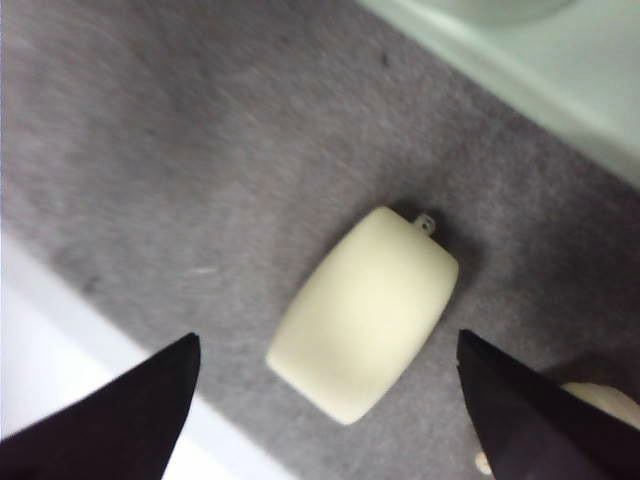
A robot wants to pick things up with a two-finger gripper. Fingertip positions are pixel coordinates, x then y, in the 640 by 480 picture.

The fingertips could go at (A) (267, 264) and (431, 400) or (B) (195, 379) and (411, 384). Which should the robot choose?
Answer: A

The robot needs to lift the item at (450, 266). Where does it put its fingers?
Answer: [[295, 250], [446, 360]]

